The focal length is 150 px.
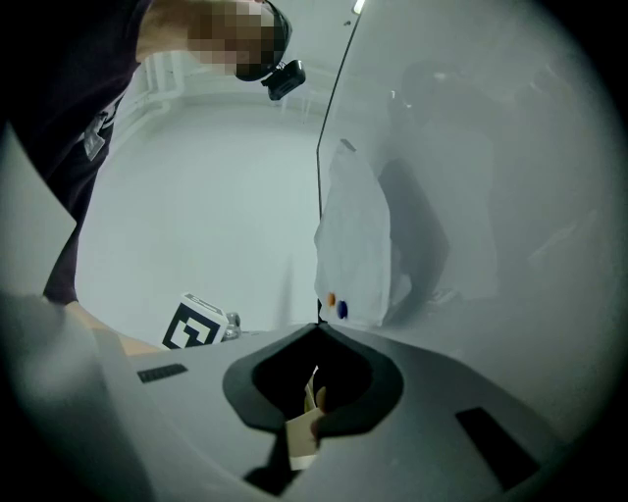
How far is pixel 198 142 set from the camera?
3.211ft

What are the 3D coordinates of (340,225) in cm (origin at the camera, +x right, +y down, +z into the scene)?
(3.9, -3.7, 21.4)

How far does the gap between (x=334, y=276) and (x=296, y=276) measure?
0.568 meters

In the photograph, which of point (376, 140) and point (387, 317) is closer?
point (387, 317)

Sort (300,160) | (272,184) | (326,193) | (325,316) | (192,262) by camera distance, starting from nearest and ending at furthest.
(325,316) → (326,193) → (192,262) → (272,184) → (300,160)

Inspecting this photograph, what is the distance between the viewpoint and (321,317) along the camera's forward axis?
318 mm

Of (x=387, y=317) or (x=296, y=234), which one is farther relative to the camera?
(x=296, y=234)

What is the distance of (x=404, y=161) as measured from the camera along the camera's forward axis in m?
0.109

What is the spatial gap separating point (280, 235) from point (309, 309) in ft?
1.491

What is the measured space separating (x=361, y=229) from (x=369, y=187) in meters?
0.045

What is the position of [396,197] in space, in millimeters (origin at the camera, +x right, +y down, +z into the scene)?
(76, -49, 122)

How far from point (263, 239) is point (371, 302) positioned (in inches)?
31.35

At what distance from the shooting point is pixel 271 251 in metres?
0.822

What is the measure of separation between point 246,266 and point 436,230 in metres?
0.812

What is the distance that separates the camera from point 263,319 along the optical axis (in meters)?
0.682

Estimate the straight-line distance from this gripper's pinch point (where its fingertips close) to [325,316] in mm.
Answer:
216

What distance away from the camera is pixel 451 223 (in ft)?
0.232

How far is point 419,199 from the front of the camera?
0.096m

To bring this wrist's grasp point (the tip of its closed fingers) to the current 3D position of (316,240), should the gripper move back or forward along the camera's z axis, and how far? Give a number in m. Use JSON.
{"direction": "forward", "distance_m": 0.267}

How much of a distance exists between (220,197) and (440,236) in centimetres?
109.6

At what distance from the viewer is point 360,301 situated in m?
0.156

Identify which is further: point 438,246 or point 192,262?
point 192,262

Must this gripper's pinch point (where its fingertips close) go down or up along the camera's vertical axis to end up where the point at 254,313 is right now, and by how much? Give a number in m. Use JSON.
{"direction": "down", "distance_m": 0.263}

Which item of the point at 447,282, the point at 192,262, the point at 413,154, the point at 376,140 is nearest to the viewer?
the point at 447,282

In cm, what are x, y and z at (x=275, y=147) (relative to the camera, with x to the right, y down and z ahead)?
(-35.4, -93.9, 117.6)

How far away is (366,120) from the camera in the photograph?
0.169 meters

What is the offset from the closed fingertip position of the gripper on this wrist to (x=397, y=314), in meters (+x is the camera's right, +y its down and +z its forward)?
(0.078, 0.001, 0.004)
